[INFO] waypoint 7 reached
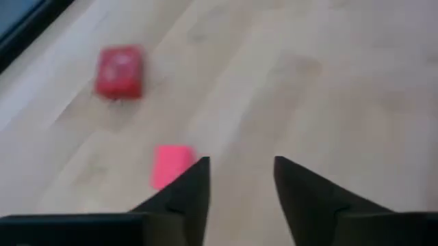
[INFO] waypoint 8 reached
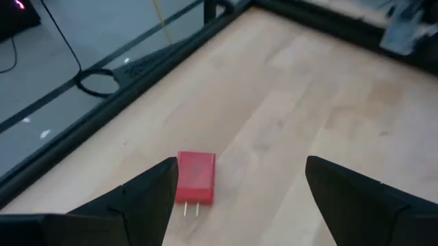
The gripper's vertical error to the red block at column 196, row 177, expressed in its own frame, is 8.4 centimeters down.
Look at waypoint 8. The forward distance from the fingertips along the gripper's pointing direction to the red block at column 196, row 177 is 11.7 centimeters.
